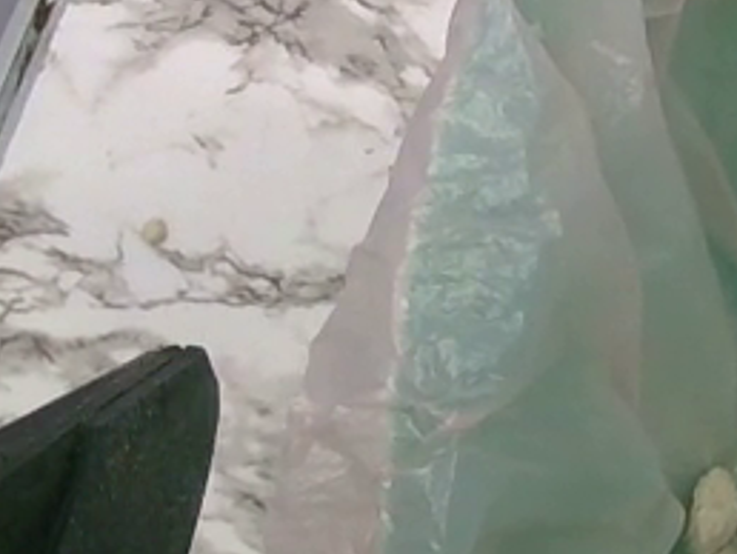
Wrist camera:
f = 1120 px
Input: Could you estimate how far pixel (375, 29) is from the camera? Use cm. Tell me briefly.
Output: Roughly 48.8cm.
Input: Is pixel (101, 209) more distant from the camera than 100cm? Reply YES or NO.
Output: NO
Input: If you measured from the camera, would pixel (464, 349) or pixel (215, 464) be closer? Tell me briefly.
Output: It's pixel (464, 349).
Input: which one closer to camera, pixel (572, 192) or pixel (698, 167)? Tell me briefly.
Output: Pixel (572, 192), it seems.
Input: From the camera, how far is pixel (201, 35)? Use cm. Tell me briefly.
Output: 50.6cm, roughly.
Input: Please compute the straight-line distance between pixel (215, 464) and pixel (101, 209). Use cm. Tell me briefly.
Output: Looks like 12.0cm.
